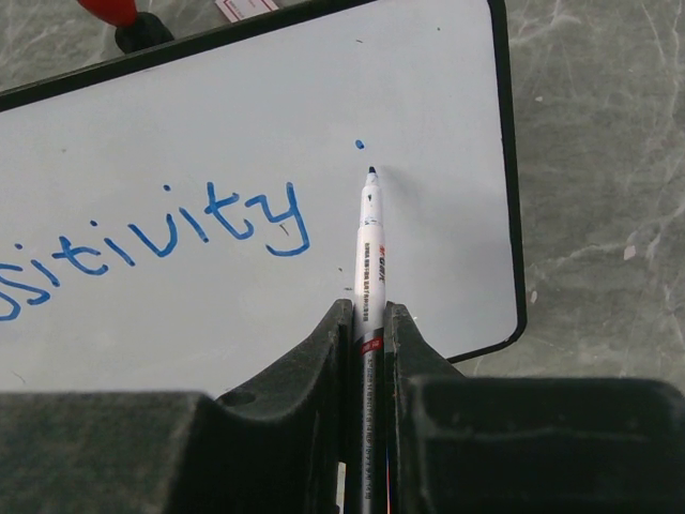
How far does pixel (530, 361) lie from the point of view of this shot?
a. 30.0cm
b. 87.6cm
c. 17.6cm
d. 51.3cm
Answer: a.
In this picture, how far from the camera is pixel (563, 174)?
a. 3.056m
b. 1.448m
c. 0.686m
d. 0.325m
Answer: d.
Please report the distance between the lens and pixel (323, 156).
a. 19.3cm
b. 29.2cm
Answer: a.
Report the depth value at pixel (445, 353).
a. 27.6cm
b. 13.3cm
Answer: a.
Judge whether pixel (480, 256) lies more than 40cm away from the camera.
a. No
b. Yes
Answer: a.
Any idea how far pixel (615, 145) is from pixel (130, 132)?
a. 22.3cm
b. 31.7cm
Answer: b.
